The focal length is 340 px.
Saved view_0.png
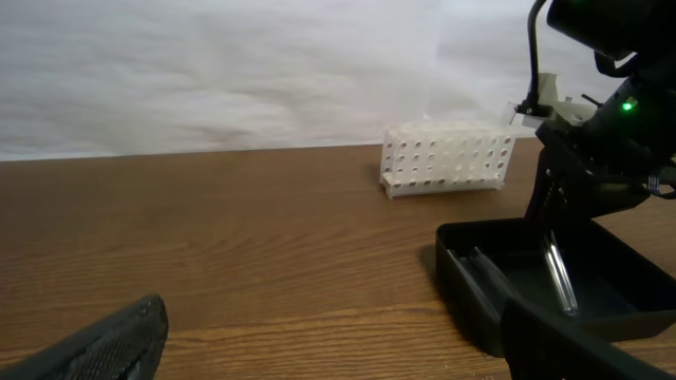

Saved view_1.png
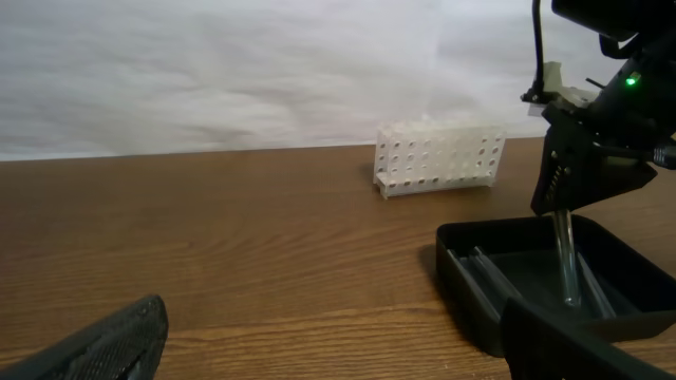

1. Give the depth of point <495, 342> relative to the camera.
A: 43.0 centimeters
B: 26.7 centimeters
B
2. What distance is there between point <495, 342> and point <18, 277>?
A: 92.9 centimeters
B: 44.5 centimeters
B
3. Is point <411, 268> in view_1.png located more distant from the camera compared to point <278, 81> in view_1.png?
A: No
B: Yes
A
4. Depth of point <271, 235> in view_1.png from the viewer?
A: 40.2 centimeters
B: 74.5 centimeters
A
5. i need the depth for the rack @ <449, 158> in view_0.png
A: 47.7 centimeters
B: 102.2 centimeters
A
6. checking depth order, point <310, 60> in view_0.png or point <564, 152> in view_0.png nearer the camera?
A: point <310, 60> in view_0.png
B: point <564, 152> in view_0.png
B
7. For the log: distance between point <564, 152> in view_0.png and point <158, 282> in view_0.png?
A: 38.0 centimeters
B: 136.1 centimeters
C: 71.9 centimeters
A
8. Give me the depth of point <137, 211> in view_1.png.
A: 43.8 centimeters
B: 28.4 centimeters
A
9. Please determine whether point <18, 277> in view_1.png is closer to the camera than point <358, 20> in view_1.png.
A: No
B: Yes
B
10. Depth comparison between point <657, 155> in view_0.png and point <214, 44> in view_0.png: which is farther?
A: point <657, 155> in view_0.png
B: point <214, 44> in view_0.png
B
